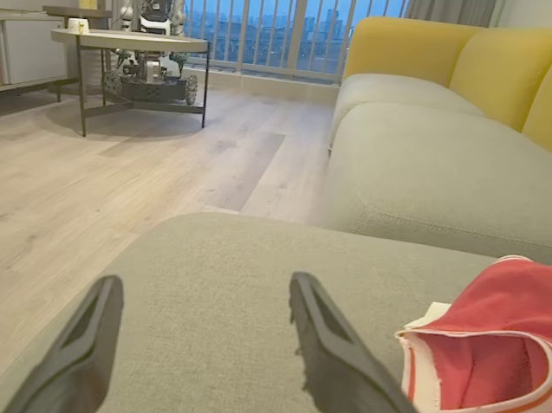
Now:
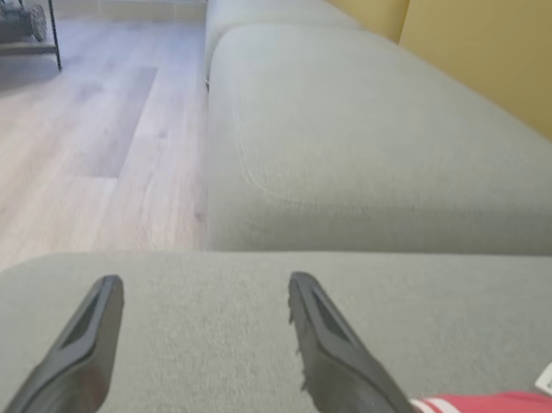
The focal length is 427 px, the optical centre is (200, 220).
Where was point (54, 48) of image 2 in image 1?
[201, 110]
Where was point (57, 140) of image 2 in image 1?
[194, 177]
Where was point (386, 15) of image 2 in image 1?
[511, 107]
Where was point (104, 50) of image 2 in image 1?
[241, 117]
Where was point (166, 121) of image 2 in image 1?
[287, 176]
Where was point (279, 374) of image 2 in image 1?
[362, 267]
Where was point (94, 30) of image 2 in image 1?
[235, 101]
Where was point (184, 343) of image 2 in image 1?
[301, 247]
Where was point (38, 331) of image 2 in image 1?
[210, 230]
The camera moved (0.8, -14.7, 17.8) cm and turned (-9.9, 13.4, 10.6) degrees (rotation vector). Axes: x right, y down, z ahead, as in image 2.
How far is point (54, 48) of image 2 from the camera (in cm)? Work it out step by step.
In image 1: (201, 110)
Lens distortion: small
Without the rotation = (201, 110) rotated by (9.9, -13.4, -10.6) degrees = (66, 33)
Parallax in y = 33 - 48 = -15 px
Pixels from centre = 33 - 220 = -187 px
Depth = (focal length * move down - pixels from centre * move ahead) / parallax = (427 * (-14.7) - (-187) * 17.8) / (-15) = (-6276.9 - (-3328.6)) / (-15) = -2948.3 / (-15) = 196.6 cm
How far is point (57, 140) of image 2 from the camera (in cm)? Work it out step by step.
In image 1: (194, 177)
Lens distortion: small
Without the rotation = (194, 177) rotated by (9.9, -13.4, -10.6) degrees = (75, 109)
Parallax in y = 109 - 140 = -31 px
Pixels from centre = 109 - 220 = -111 px
Depth = (focal length * move down - pixels from centre * move ahead) / parallax = (427 * (-14.7) - (-111) * 17.8) / (-31) = (-6276.9 - (-1975.8)) / (-31) = -4301.1 / (-31) = 138.7 cm
